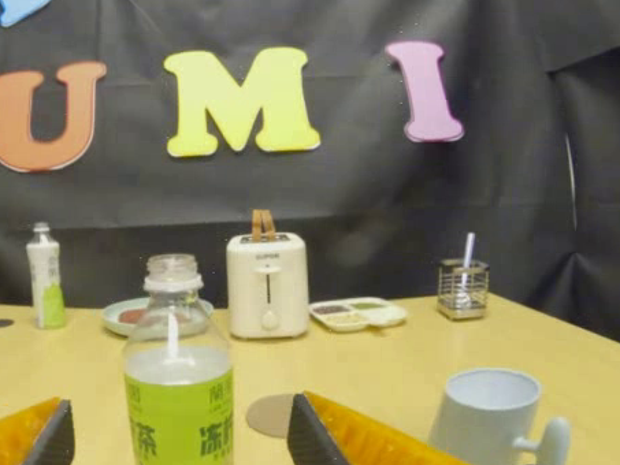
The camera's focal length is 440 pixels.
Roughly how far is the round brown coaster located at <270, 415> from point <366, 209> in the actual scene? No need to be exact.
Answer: 65 centimetres.
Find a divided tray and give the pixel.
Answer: <357, 313>
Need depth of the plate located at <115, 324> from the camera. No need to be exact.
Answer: 66 centimetres.
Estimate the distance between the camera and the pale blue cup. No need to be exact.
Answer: 24 centimetres.
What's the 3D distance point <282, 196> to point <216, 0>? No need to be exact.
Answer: 60 centimetres.
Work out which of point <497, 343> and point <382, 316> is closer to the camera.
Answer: Point <497, 343>.
